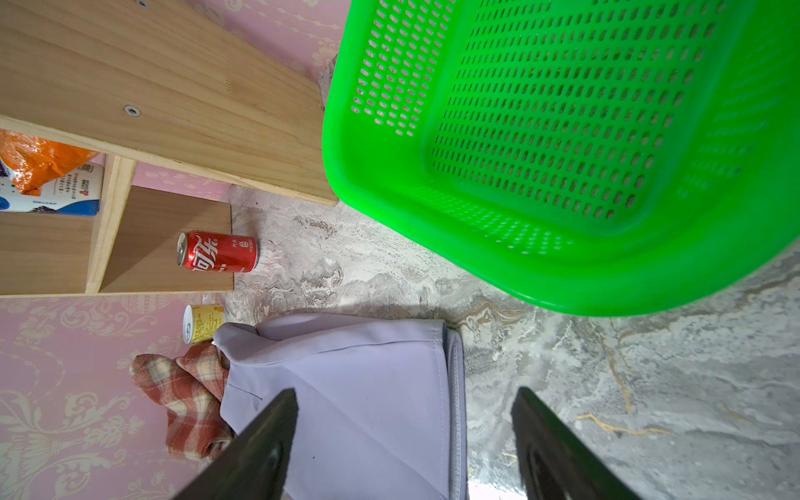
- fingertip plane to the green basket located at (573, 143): 14.2cm.
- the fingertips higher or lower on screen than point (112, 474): Higher.
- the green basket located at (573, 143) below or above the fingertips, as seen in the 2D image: Above.
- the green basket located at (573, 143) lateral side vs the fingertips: Right.
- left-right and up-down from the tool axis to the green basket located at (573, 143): Right 11.8cm / up 6.0cm.
